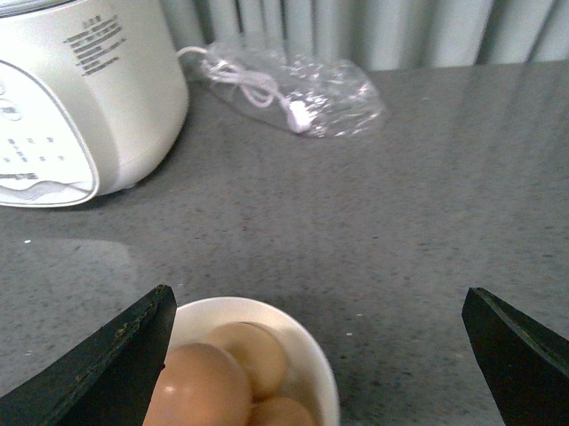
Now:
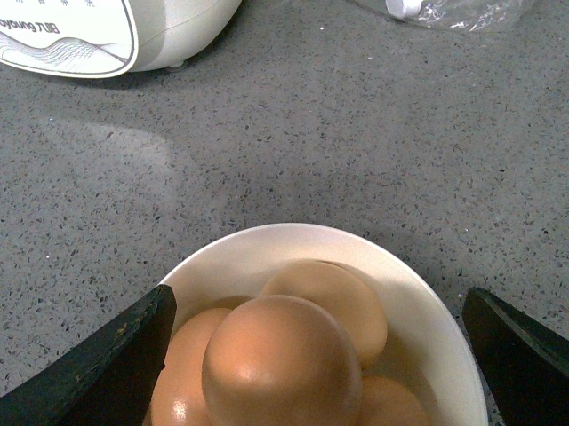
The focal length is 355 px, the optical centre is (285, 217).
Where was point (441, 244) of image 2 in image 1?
[334, 298]
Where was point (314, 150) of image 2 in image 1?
[238, 240]
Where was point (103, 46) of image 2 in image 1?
[72, 184]
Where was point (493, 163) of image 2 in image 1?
[369, 233]
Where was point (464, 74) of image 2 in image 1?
[347, 169]
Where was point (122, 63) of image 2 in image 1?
[86, 193]
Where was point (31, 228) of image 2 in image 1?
[13, 333]
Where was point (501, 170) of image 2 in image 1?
[375, 237]
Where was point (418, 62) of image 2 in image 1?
[314, 164]
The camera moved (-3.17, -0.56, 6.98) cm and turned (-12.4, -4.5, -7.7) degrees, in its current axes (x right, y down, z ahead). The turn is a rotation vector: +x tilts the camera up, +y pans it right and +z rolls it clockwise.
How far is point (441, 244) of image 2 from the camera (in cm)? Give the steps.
Same point in image 1: (334, 298)
Lens distortion: small
Without the rotation = (334, 298) rotated by (12.4, 4.5, 7.7) degrees = (355, 228)
Parallax in x = 355 - 441 = -86 px
Pixels from centre = 355 - 285 = 70 px
Depth = (focal length * move right - pixels from centre * move ahead) / parallax = (355 * (-3.17) - 70 * 6.98) / (-86) = (-1125.35 - 488.6) / (-86) = -1613.95 / (-86) = 18.8 cm
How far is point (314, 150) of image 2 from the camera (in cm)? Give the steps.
Same point in image 1: (238, 240)
Lens distortion: small
Without the rotation = (238, 240) rotated by (12.4, 4.5, 7.7) degrees = (268, 158)
Parallax in x = 268 - 314 = -46 px
Pixels from centre = 268 - 285 = -17 px
Depth = (focal length * move right - pixels from centre * move ahead) / parallax = (355 * (-3.17) - (-17) * 6.98) / (-46) = (-1125.35 - (-118.66)) / (-46) = -1006.69 / (-46) = 21.9 cm
